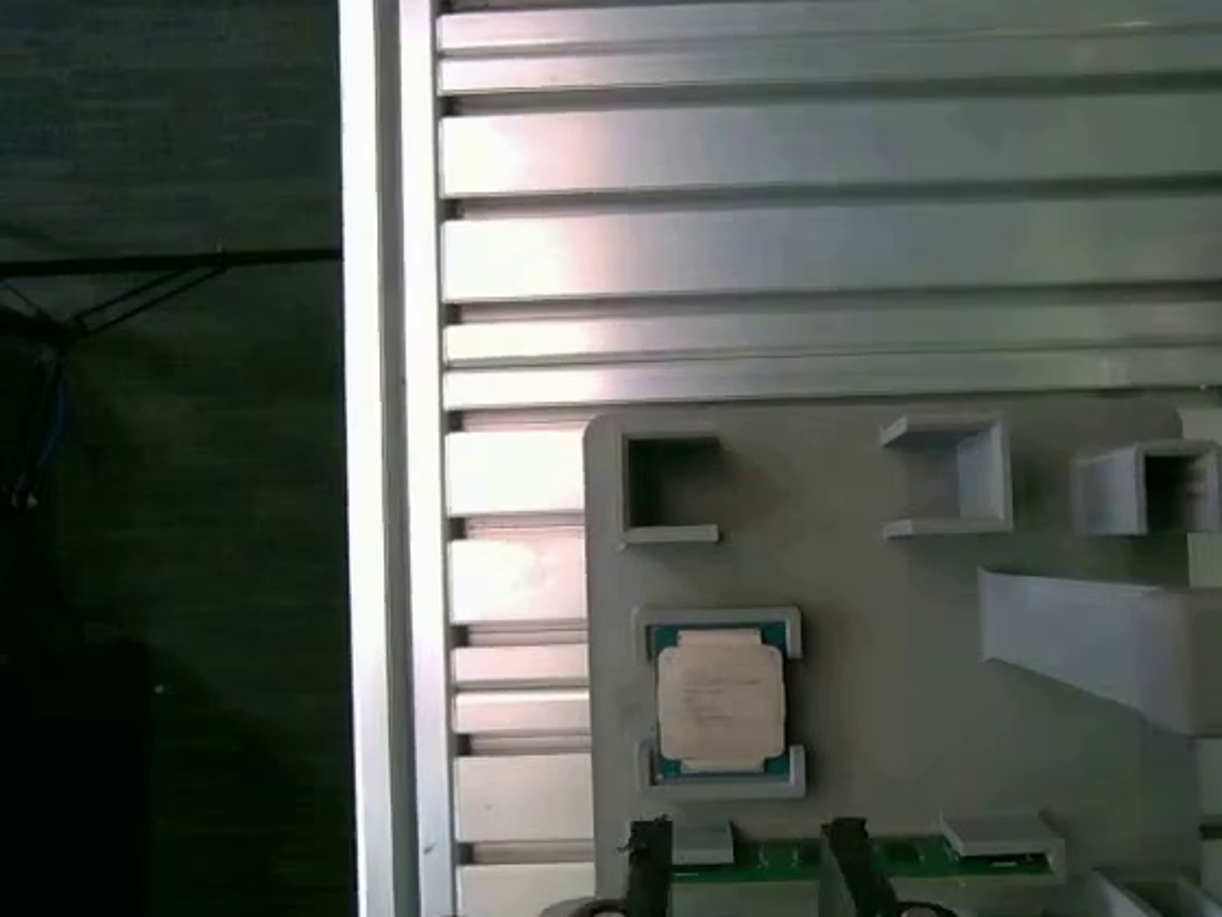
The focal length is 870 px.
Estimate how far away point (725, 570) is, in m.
0.312
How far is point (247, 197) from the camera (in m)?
1.193
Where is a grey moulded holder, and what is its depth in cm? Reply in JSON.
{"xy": [956, 453], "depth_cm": 31.2}
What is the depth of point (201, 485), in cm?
117.5
